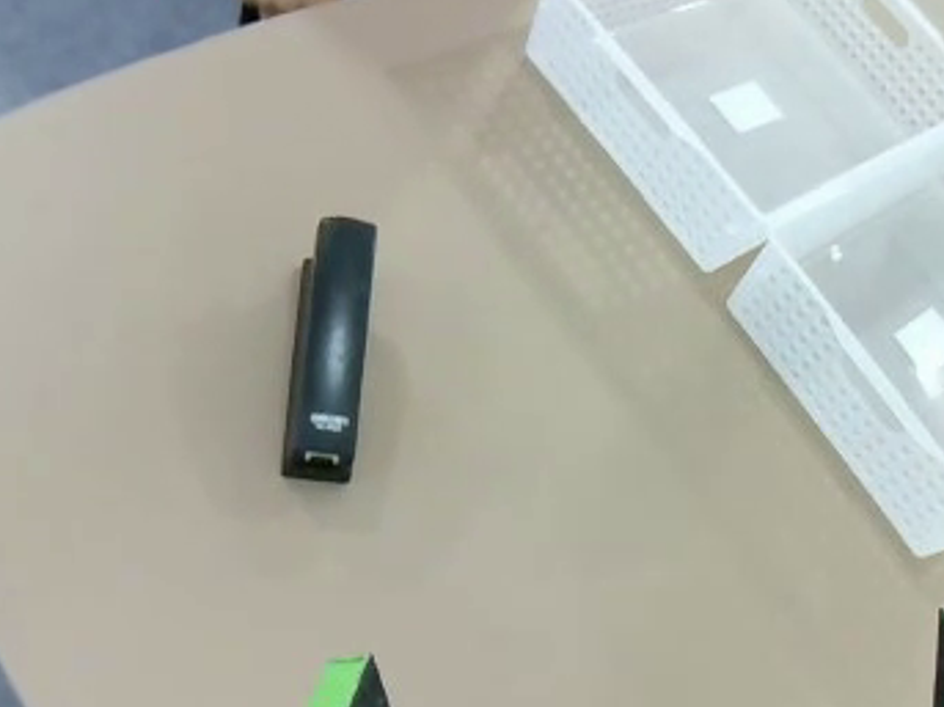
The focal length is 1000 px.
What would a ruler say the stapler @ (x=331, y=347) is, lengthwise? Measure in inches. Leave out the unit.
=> 4.8
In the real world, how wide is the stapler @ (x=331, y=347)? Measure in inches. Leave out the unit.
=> 1.2
